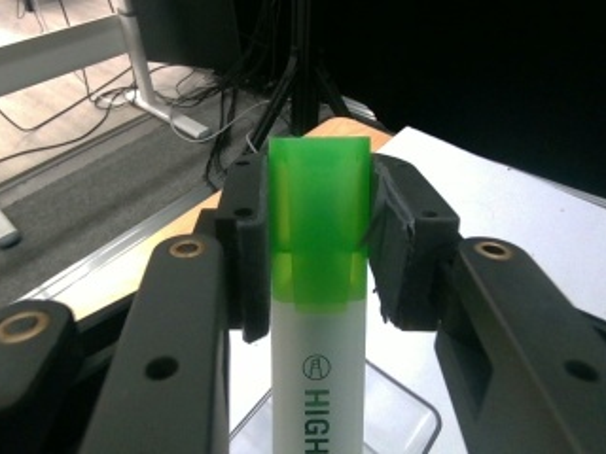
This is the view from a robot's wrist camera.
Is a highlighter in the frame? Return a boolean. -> True
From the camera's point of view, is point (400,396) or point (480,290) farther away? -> Point (400,396)
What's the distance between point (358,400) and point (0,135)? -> 201.8 centimetres
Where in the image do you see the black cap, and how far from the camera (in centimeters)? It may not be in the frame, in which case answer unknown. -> unknown
